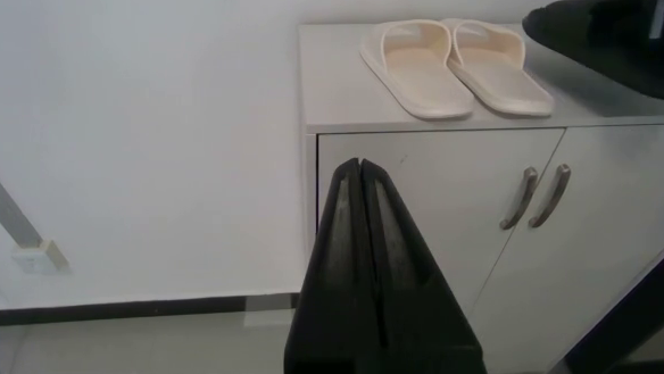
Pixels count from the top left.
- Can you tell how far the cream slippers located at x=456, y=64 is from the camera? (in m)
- 0.334 m
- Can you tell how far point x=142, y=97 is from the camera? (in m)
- 0.512 m
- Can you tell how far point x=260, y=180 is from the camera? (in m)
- 0.617 m
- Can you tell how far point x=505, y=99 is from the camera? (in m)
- 0.296 m
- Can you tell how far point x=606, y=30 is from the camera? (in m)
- 0.287 m
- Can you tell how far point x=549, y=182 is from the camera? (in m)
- 0.357 m
